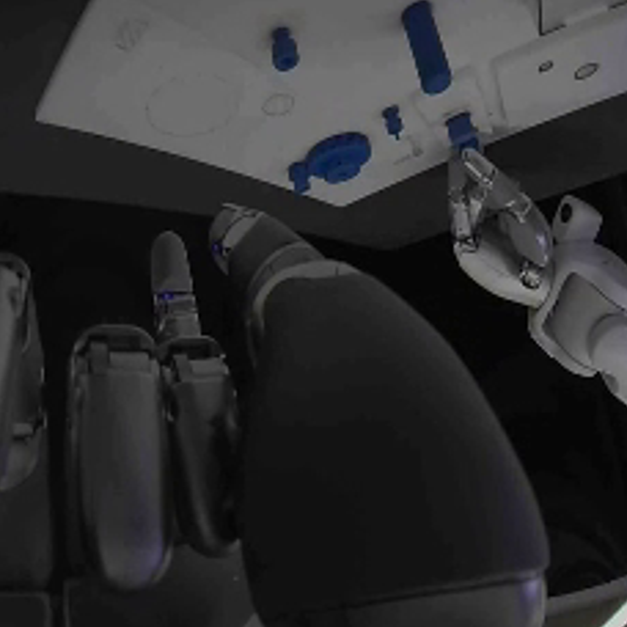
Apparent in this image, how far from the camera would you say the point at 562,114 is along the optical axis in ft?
1.108

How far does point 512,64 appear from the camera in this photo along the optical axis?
23.6 cm

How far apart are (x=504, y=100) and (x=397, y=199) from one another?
0.259 metres

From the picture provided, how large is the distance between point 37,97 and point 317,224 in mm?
438

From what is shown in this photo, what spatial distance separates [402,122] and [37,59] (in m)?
0.283

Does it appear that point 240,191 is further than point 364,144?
Yes

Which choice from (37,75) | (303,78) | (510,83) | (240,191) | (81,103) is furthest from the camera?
(240,191)

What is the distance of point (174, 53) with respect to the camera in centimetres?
17.1

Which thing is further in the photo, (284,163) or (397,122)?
(284,163)

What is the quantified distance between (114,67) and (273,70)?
0.089m

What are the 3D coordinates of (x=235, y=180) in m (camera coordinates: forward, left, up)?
(0.354, 0.076, 0.107)

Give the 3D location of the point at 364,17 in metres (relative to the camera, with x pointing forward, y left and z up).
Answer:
(0.166, -0.030, 0.120)

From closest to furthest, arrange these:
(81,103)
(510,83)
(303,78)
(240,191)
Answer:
(81,103) → (303,78) → (510,83) → (240,191)

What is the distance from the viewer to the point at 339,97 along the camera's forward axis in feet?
0.843

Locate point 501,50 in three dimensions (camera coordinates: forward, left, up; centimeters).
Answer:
(23.1, -14.3, 15.1)

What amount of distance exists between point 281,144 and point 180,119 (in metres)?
0.099

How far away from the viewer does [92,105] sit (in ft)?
0.600

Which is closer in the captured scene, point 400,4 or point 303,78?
point 400,4

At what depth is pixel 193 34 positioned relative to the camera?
0.164 meters

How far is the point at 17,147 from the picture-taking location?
19.2 centimetres

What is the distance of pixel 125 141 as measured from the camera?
0.781 ft

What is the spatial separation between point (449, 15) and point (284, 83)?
0.357 ft

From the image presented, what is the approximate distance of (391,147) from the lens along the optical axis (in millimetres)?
357
